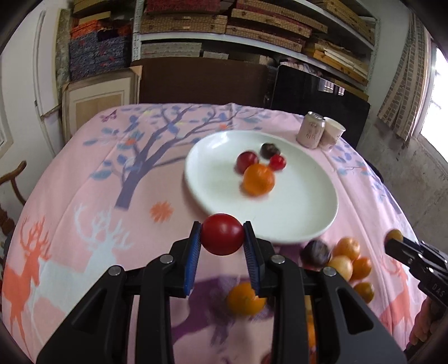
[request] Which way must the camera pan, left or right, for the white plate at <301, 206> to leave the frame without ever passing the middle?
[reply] Left.
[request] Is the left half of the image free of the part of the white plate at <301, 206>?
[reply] Yes.
